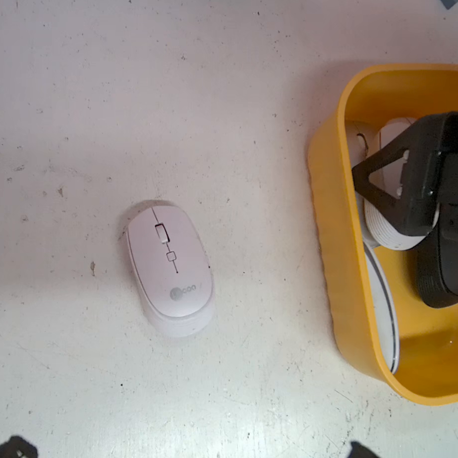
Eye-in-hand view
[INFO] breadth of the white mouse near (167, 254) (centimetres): 5.6
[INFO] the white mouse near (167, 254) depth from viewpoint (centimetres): 25.4
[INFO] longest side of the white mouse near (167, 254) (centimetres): 9.8
